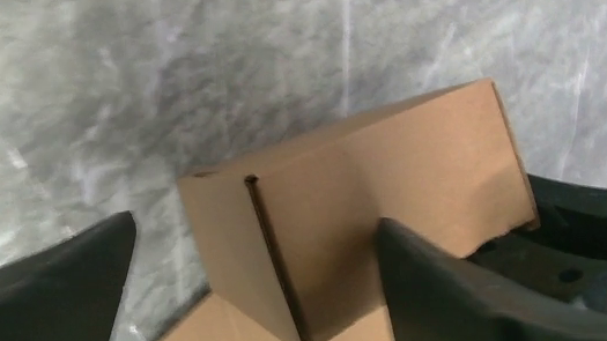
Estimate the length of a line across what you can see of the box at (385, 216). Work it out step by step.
True size ≈ 14.8 cm
Endpoints: (209, 279), (523, 168)
Apparent size = √((523 − 209)² + (279 − 168)²) = 333 px
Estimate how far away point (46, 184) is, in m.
0.20
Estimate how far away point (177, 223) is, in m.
0.23
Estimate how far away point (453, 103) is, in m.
0.17
